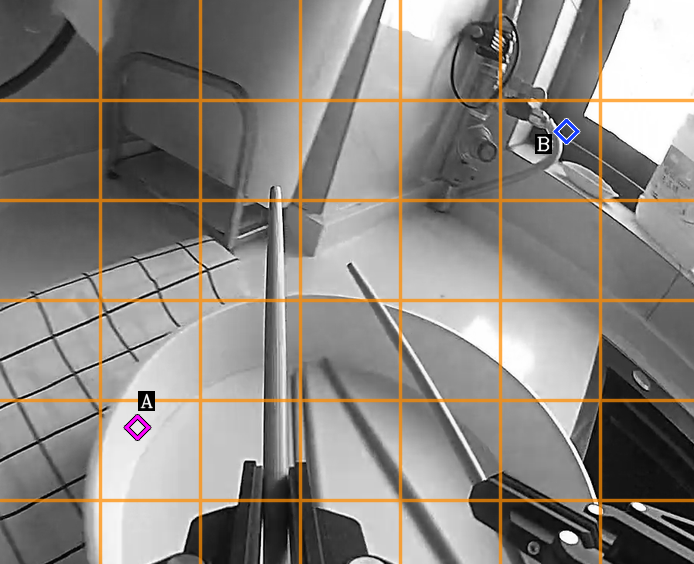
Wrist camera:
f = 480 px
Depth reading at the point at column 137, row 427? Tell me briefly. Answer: Around 225 mm.
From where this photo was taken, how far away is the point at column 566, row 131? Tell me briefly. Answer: Roughly 750 mm.
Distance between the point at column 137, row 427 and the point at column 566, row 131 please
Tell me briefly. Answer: My estimate is 808 mm.
